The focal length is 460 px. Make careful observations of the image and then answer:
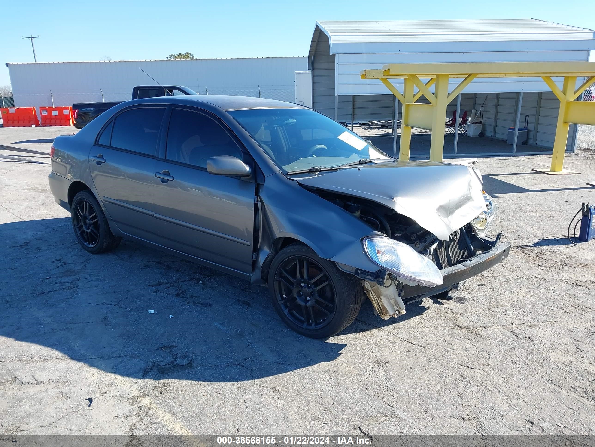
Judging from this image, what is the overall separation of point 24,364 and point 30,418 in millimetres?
672

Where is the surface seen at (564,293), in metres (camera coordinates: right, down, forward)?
(2.53, 0.66, 4.39)

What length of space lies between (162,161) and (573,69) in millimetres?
9347

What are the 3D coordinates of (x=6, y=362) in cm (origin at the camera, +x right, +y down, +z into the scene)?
(-208, 99, 331)

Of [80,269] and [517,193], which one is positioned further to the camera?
[517,193]

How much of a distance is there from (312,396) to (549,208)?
6.35 m

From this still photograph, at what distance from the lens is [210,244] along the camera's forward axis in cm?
408

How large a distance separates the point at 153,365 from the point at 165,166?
1875 mm

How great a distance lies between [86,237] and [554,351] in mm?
4962

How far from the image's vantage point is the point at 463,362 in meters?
3.28

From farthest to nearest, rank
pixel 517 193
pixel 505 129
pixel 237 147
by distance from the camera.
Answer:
pixel 505 129 → pixel 517 193 → pixel 237 147

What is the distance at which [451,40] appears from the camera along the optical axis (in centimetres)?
1416

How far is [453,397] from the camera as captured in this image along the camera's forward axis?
9.52 feet

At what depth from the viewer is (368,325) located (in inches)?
151

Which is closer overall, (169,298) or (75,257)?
(169,298)

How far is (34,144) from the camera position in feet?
55.6

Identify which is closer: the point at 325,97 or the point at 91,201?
the point at 91,201

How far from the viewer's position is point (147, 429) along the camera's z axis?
2.65 metres

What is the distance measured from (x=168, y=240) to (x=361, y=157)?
2017mm

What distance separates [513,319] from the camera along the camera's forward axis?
3887 millimetres

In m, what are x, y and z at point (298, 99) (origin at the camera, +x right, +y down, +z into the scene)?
(0.06, -7.15, 26.83)

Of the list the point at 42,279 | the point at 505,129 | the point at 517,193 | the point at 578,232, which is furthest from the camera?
the point at 505,129

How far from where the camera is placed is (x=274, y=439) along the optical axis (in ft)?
8.41
